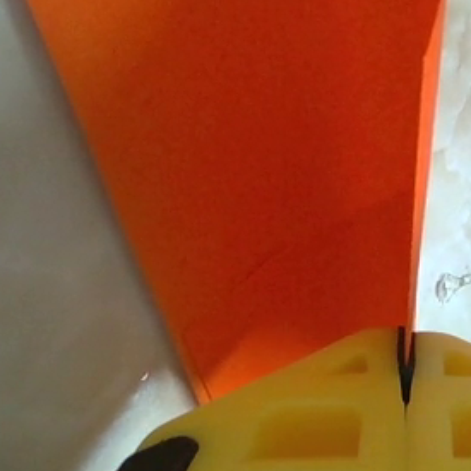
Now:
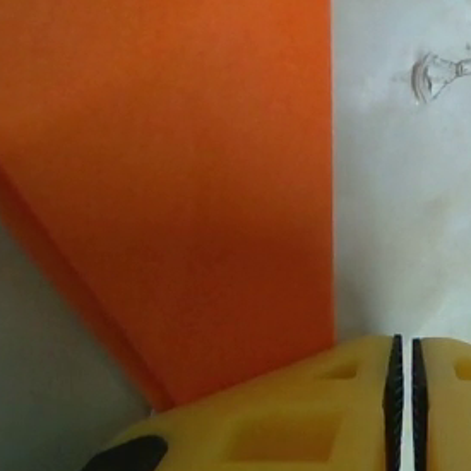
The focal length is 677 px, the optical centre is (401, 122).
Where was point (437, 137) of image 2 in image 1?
[449, 326]
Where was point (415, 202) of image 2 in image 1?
hidden
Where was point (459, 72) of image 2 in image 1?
[462, 283]
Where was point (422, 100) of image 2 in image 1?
[441, 303]
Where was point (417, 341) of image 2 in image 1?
on the gripper
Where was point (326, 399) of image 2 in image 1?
on the gripper
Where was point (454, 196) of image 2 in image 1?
hidden
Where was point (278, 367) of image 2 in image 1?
on the gripper
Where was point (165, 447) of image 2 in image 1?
on the gripper
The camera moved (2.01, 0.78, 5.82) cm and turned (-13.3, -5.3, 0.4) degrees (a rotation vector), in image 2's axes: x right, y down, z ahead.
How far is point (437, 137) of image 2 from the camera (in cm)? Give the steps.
In image 1: (449, 326)
Lens distortion: small
With the camera's turn undone = (449, 326) rotated by (13.3, 5.3, -0.4) degrees = (510, 164)
Disparity in x = 510 - 437 = 73 px
Pixels from centre = 510 - 401 = 109 px
Depth = (focal length * move right - pixels from centre * move ahead) / disparity = (677 * 2.01 - 109 * 5.82) / 73 = (1360.77 - 634.38) / 73 = 726.39 / 73 = 10.0 cm
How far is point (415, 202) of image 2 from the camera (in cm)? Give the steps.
In image 1: hidden, so can't triangulate
Depth by eye ~ 9.7 cm
